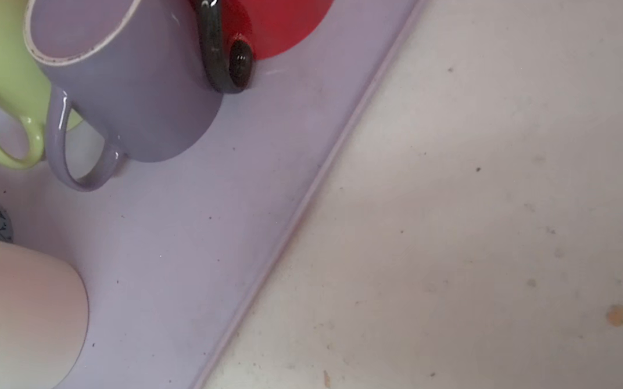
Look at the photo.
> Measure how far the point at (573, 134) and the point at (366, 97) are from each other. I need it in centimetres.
8.6 centimeters
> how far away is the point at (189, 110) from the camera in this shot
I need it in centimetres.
21.3 centimeters
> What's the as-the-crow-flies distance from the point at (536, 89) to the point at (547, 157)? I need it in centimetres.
3.2 centimeters
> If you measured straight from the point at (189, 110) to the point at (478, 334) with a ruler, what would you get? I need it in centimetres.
16.9 centimeters
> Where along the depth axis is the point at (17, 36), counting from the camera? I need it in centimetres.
19.0 centimeters
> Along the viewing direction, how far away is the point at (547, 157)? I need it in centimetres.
21.0 centimeters
